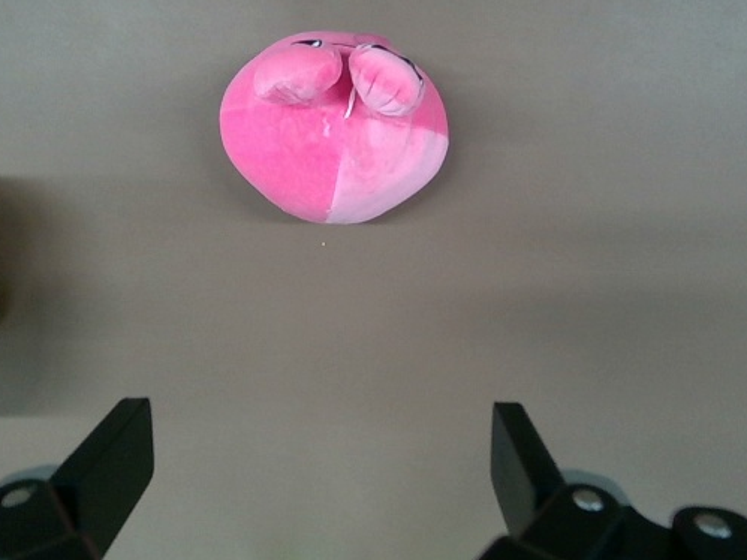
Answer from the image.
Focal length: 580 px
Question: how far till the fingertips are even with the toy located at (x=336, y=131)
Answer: 0.257 metres more.

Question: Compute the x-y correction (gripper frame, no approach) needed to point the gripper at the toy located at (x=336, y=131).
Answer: You'd move 0.008 metres to the left and 0.083 metres up.

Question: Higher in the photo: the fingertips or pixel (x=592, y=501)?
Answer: The fingertips are higher in the photo.

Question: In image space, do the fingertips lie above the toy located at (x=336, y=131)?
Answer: No.

